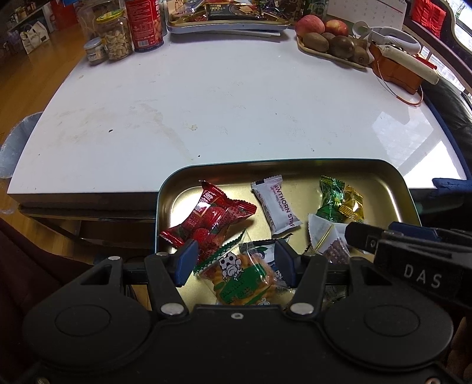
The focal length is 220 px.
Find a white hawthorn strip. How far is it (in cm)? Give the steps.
Position in the image: (277, 203)
Edges: (264, 179), (287, 231)
Span in the image = sqrt((287 - 264)^2 + (231 - 179)^2) = 57 px
Actual span ≈ 6.4 cm
Depth = focal length * actual span / span in the image = 220 * 6.4 / 57 = 24.7 cm
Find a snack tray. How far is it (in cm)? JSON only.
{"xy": [227, 24], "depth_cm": 40.2}
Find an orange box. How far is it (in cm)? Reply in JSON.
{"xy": [395, 68], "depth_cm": 39.0}
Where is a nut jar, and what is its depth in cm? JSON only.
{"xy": [115, 35], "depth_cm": 33.2}
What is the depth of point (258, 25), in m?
0.417
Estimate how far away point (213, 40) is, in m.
0.437
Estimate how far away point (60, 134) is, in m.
0.289
